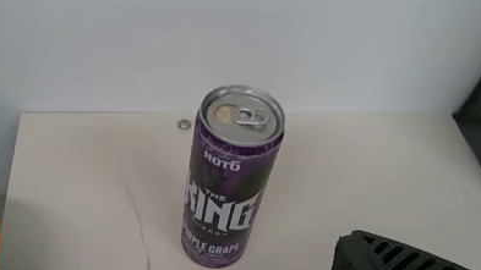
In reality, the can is 52 mm wide.
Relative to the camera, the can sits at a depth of 293 mm.
